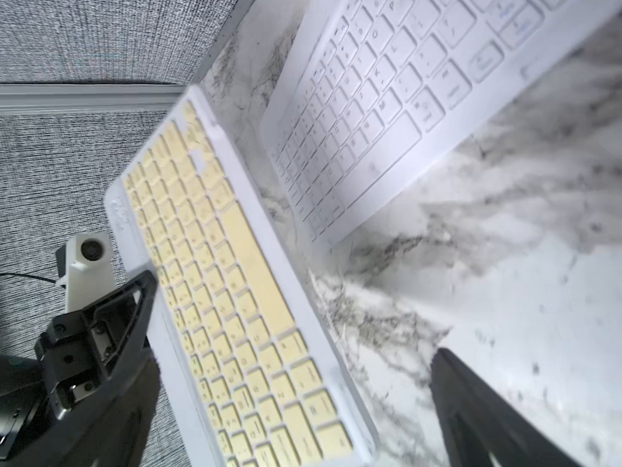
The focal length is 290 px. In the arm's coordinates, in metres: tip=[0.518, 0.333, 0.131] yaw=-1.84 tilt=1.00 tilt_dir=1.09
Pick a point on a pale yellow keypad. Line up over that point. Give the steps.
Pale yellow keypad: at (268, 404)
Spot straight below the gripper: (485, 270)
Error right in the image ≈ -0.055 m
Error up in the image ≈ -0.073 m
Image right, in the arm's axes = (cos(yaw), sin(yaw)) = (cos(-1.84), sin(-1.84)) = (-0.266, -0.964)
Image up, in the arm's axes = (-sin(yaw), cos(yaw)) = (0.964, -0.266)
Move = error right × image right + error up × image up = -0.055 × (-0.266, -0.964) + (-0.073) × (0.964, -0.266) = (-0.056, 0.072) m
Goal = tip + move = (0.518, 0.333) + (-0.056, 0.072) = (0.462, 0.405) m
Length of the move = √((-0.056)² + 0.072²) = 0.091 m
Lined up before moving (within 0.02 m)? 0.091 ≥ 0.02, so no
